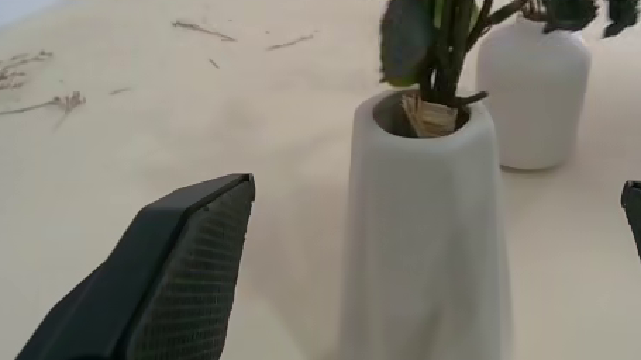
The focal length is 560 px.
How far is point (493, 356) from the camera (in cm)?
19.7
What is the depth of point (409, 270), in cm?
17.8
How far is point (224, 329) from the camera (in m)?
0.089
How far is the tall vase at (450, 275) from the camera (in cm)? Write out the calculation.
Actual size: about 5.7 cm
Endpoints: (345, 270), (509, 279)
Size in the image = sqrt((509 - 345)^2 + (279 - 270)^2) = 164 px
Distance from the camera = focal length * actual size / size in the image = 560 * 5.7 / 164 = 19.5 cm
